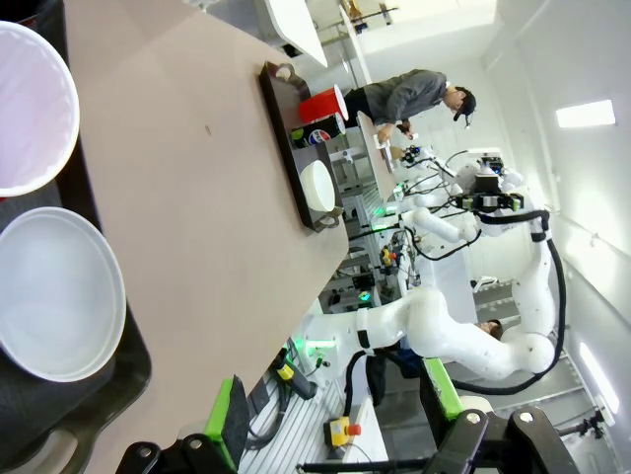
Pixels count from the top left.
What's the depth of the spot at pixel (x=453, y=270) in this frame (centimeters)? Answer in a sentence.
From where the picture was taken, the spot at pixel (x=453, y=270) is about 242.0 centimeters away.

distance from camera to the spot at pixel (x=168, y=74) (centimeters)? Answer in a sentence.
In this image, the depth of the spot at pixel (x=168, y=74) is roughly 43.8 centimeters.

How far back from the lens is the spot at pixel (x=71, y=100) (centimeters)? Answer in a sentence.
The estimated depth of the spot at pixel (x=71, y=100) from the camera is 17.3 centimeters.

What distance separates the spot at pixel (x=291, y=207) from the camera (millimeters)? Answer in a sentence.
In camera coordinates, the spot at pixel (x=291, y=207) has a depth of 760 millimeters.

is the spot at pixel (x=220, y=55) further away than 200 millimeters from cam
Yep

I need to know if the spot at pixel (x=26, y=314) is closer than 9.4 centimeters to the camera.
Nope

